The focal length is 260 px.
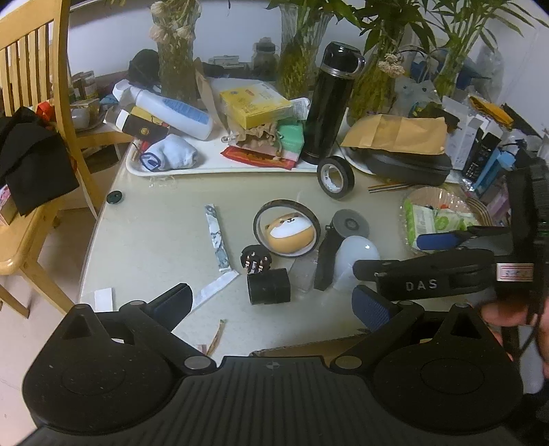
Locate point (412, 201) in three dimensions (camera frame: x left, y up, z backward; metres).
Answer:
(-0.270, 0.053, -0.439)

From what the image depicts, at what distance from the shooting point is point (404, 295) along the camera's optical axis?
156 mm

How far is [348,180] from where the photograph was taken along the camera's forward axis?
1.289 ft

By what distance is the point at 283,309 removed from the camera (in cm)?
30.9

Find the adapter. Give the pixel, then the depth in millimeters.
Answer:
(268, 286), 283 millimeters

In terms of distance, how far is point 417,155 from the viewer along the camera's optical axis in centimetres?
43.1

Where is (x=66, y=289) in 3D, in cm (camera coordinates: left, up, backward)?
(75.3, -22.1, -68.9)

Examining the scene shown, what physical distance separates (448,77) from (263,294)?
76.0 centimetres

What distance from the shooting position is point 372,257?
29.8cm

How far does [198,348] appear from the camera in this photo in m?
0.264

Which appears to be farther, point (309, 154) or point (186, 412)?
point (309, 154)

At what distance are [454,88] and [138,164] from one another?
84.4 cm

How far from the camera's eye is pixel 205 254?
0.344 metres

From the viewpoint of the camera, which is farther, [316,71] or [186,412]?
[316,71]

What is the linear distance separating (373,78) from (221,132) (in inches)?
15.28

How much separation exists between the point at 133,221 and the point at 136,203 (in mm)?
39

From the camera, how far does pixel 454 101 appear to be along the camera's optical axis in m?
0.479

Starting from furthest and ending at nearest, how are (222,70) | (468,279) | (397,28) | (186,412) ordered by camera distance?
(222,70), (397,28), (468,279), (186,412)
